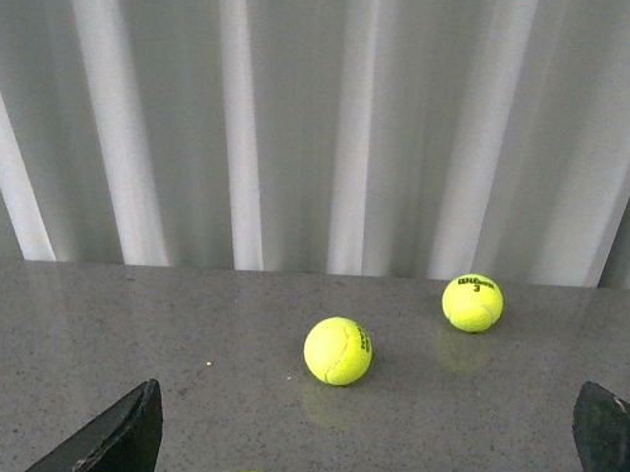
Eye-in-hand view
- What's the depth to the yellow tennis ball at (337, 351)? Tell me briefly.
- About 48.2 cm.
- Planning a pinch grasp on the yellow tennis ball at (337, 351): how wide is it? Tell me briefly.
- Around 6.6 cm, I'd say.
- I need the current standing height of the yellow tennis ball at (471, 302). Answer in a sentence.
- It stands 6.4 cm high.
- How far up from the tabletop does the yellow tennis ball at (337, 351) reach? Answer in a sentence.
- It's 6.1 cm tall.
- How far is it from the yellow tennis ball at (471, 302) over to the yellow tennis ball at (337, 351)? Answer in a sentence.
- My estimate is 18.7 cm.
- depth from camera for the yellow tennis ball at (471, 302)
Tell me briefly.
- Roughly 57.4 cm.
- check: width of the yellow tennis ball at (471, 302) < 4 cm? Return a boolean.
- False
